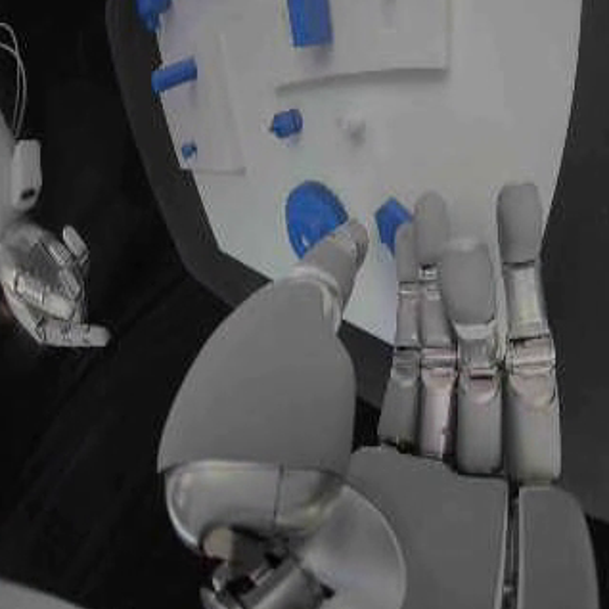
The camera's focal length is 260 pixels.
distance from camera to pixel column 510, row 177 (millimetres):
90
farther object (pixel column 238, row 282 | pixel column 475, row 175):
pixel column 238, row 282
camera range to pixel column 382, row 133 (millimetres):
127
measured depth of pixel column 565, row 106 (millimetres):
57
depth to pixel column 290, row 146 (millimetres):
179
pixel column 479, row 41 depth from viewpoint (millimetres):
69
measured distance pixel column 479, row 41 to pixel column 382, row 133 (millimetres):
64
